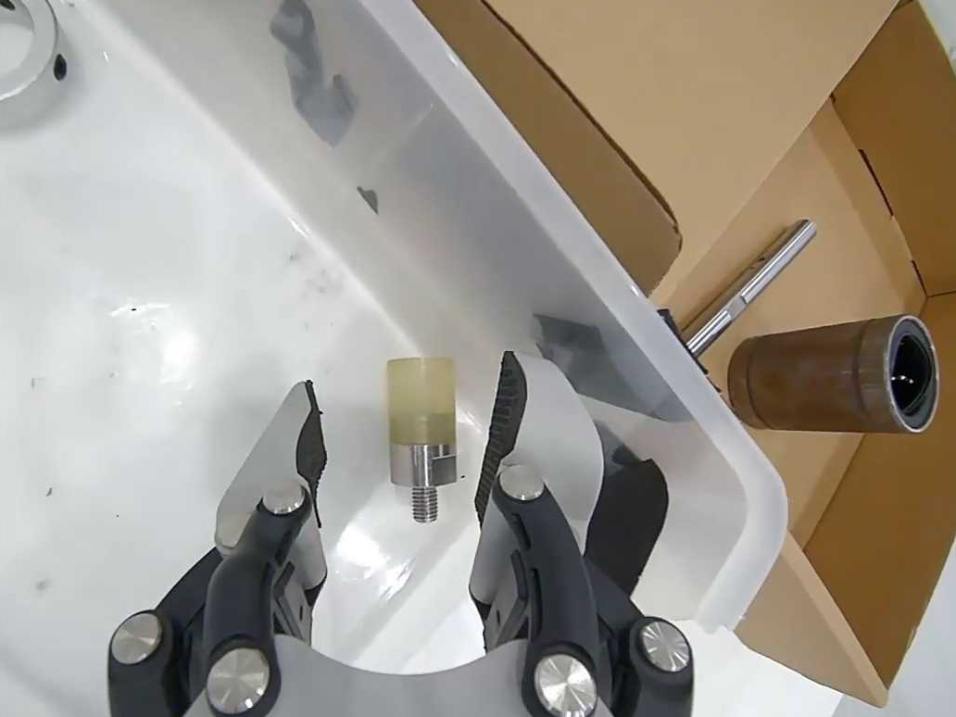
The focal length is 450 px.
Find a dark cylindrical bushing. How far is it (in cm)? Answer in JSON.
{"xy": [835, 376], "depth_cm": 19.0}
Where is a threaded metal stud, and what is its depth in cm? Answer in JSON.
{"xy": [420, 426], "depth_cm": 15.9}
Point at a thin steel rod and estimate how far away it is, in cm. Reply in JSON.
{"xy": [756, 283], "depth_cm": 23.6}
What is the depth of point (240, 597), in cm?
7.1
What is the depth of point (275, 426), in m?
0.109
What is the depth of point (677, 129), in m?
0.150
